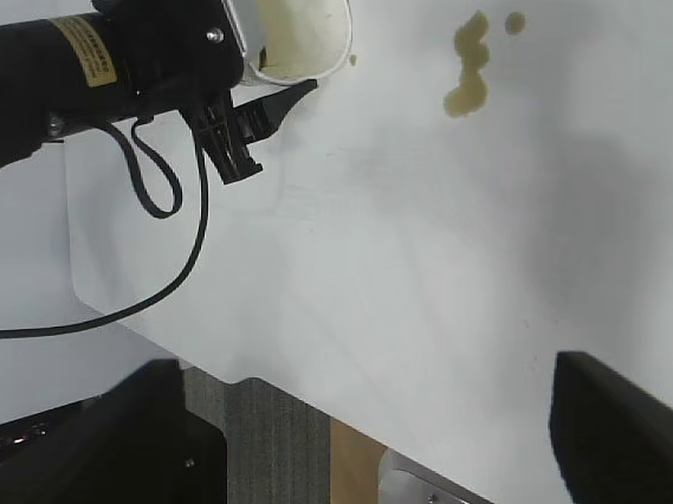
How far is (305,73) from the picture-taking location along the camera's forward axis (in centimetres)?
45.1

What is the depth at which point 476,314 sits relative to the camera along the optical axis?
0.386 metres

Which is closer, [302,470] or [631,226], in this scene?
[631,226]

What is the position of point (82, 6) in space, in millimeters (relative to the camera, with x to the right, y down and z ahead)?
(-295, -286, 713)

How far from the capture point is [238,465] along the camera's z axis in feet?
6.641

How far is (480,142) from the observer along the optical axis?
0.366 m

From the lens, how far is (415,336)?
0.425 metres

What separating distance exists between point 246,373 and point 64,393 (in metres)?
0.450

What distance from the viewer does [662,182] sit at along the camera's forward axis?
0.974 ft

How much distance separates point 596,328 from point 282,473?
1674 millimetres

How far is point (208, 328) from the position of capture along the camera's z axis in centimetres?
62.6

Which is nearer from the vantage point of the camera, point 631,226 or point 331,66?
point 631,226

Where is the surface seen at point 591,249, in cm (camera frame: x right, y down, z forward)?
(14.0, -0.2, 32.7)

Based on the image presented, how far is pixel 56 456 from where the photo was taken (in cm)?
8.4

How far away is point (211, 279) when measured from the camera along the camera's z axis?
610 mm

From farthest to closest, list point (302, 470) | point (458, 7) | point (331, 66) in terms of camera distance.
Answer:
point (302, 470) → point (331, 66) → point (458, 7)

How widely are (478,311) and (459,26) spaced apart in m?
0.179

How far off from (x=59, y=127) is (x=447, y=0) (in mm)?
236

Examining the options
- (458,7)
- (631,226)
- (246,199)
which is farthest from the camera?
(246,199)

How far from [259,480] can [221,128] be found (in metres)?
1.797

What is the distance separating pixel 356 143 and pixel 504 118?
123mm

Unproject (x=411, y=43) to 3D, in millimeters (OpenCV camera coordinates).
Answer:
(49, -138, 394)
